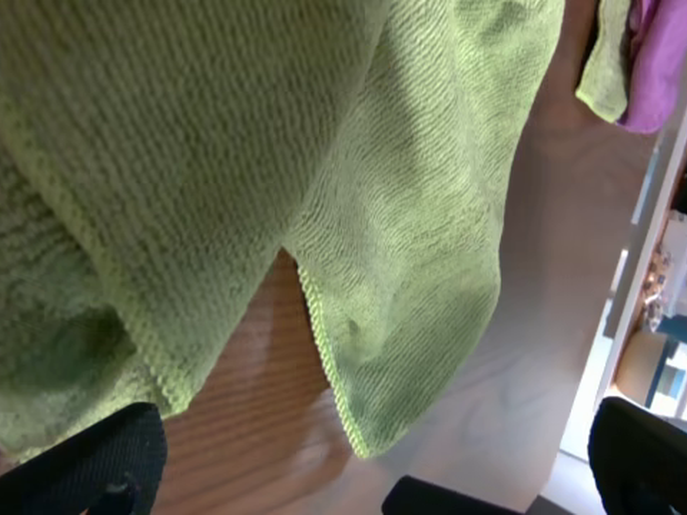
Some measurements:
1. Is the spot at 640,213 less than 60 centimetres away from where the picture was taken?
Nope.
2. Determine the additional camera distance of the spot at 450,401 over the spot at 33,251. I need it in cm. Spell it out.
Twenty-one centimetres.
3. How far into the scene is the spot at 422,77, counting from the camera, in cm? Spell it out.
Fifteen centimetres.
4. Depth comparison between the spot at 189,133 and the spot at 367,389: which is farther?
The spot at 367,389.
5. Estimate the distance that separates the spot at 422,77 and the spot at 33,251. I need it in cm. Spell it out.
Eleven centimetres.
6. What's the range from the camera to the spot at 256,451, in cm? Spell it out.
Sixteen centimetres.
